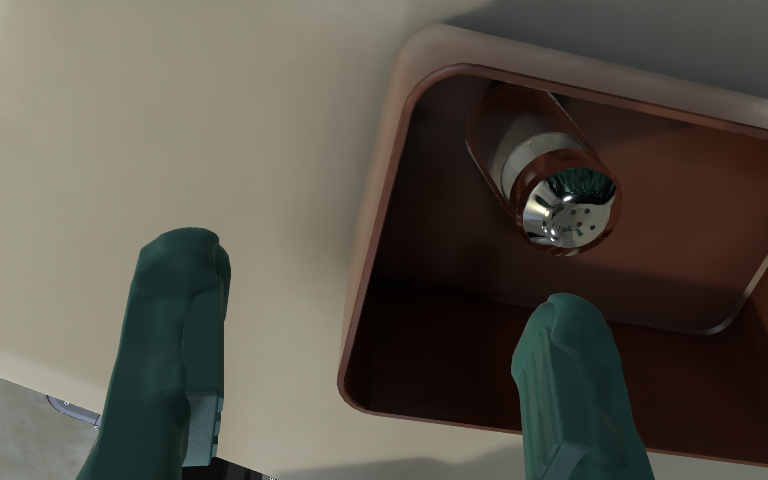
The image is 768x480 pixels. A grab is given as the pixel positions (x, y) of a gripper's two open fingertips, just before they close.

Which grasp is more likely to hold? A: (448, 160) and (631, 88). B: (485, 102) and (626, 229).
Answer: B

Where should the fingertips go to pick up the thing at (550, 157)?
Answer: [[480, 223], [622, 132]]

